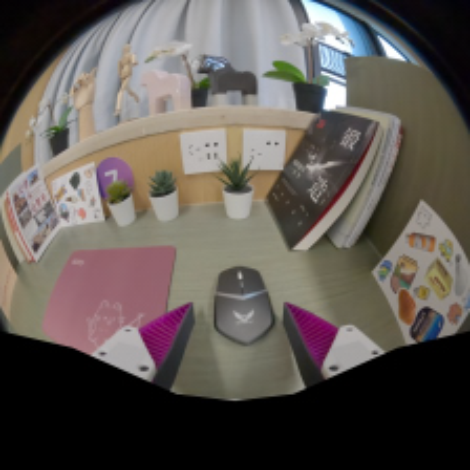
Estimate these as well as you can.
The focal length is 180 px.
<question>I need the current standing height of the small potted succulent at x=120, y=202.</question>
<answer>approximately 8.8 cm</answer>
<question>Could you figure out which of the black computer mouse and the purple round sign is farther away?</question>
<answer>the purple round sign</answer>
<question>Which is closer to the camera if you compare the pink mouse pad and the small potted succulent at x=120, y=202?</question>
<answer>the pink mouse pad</answer>
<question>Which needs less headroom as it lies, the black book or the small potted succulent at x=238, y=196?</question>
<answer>the small potted succulent</answer>
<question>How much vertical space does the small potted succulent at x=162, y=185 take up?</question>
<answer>approximately 9.0 cm</answer>
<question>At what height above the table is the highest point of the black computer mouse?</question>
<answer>approximately 2.8 cm</answer>
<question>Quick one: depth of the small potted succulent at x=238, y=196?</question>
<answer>approximately 32.2 cm</answer>
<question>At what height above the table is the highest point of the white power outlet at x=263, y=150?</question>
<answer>approximately 15.4 cm</answer>
